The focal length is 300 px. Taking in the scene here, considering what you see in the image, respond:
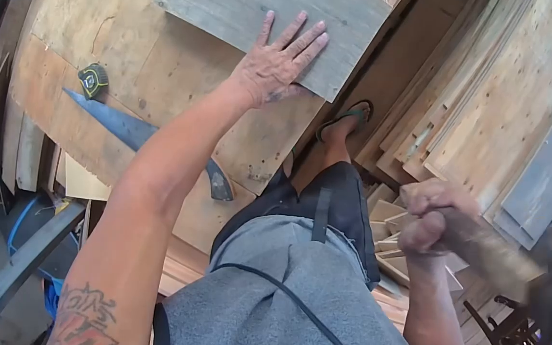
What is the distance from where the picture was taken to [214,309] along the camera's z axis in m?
0.262

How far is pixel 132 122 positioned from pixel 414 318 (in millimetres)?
646

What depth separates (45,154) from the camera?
1350 mm

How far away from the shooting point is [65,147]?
620mm

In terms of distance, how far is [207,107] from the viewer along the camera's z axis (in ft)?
1.232

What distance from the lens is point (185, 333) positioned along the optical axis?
211 millimetres

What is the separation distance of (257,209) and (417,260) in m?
0.349

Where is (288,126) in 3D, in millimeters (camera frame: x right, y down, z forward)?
(25, -92, 585)

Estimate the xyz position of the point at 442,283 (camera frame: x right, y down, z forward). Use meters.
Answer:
(0.210, 0.146, 0.319)

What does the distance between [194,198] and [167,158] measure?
0.350 metres

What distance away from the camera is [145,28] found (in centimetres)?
52.6

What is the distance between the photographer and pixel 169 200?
29.5 centimetres

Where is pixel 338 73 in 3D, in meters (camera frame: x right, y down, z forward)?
(0.103, -0.166, 0.469)

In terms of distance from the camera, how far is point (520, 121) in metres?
0.817

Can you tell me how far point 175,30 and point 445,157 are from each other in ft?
2.928

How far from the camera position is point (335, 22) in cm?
44.0

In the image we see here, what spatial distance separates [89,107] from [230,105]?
16.82 inches

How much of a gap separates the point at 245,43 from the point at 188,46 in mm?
143
